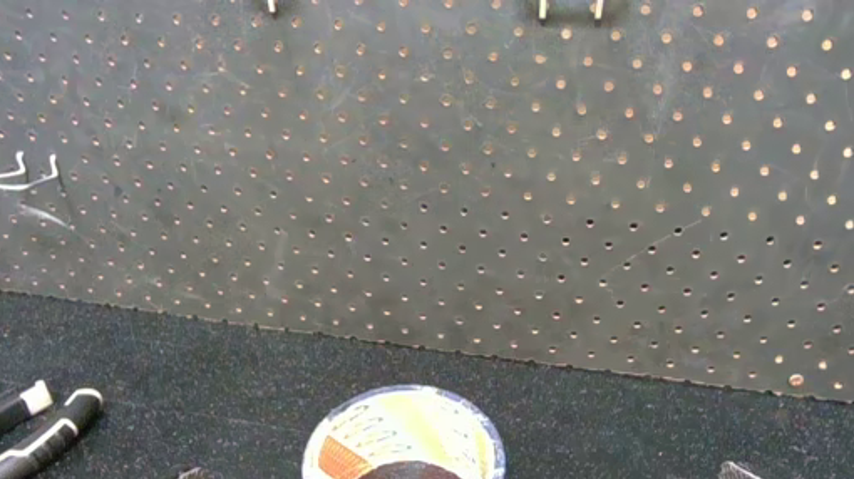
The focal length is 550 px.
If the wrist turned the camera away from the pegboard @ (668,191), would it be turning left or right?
left
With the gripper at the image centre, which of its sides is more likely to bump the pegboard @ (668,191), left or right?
right
